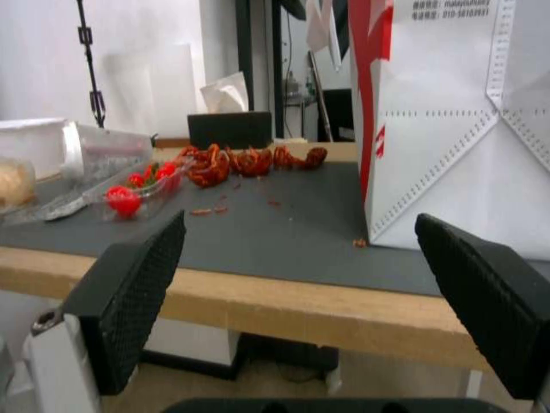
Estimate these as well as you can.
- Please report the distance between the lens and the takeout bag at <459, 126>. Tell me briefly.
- Somewhere near 25.1 centimeters.
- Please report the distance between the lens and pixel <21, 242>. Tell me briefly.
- Somewhere near 34.0 centimeters.
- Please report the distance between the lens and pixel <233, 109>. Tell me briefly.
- Somewhere near 82.2 centimeters.
